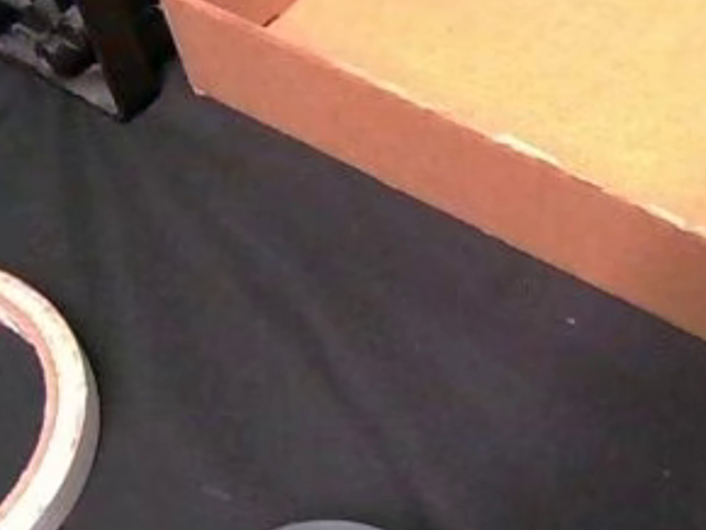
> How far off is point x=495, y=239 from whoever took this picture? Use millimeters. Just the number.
256
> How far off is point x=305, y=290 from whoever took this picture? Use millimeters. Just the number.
252
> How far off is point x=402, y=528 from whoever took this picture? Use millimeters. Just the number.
211
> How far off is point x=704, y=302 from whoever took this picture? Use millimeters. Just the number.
220
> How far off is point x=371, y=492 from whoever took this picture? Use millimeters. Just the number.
217
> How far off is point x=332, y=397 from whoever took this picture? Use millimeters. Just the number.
233
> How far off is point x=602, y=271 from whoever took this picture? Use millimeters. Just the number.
236
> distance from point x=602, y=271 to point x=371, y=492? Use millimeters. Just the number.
80
